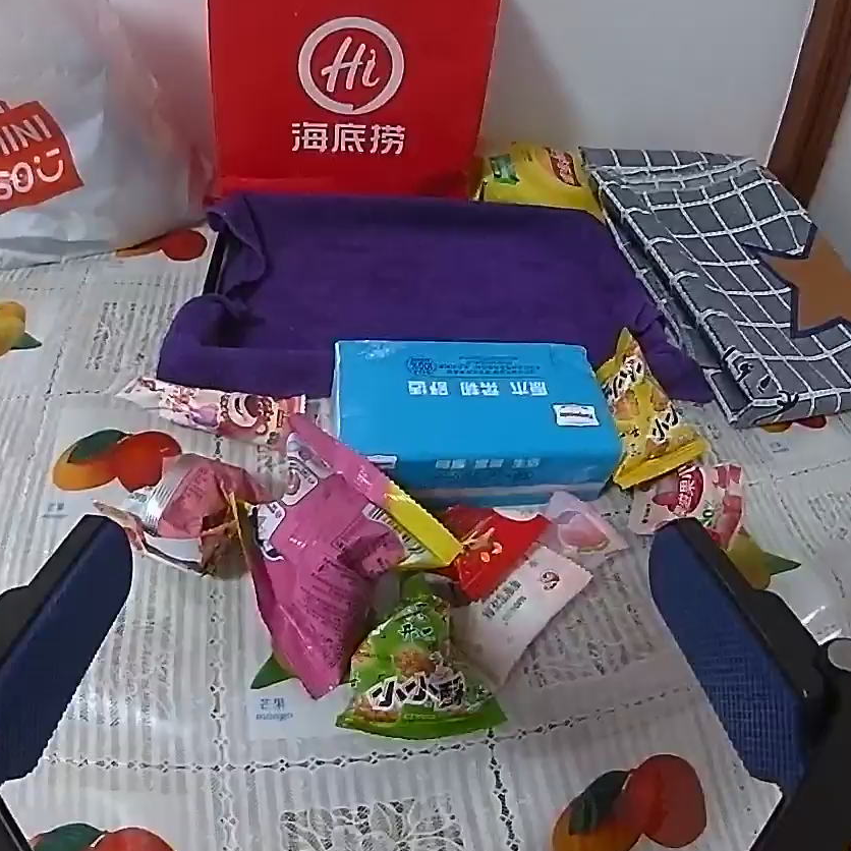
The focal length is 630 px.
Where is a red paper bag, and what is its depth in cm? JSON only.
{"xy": [348, 29], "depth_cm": 44.1}
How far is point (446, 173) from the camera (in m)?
0.534
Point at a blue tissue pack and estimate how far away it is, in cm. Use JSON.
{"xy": [466, 424], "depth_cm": 32.1}
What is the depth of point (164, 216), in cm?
51.6
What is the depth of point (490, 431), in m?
0.319
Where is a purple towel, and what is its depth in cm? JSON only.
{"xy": [314, 273], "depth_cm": 50.1}
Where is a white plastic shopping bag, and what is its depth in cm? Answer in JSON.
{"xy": [20, 112], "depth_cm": 38.8}
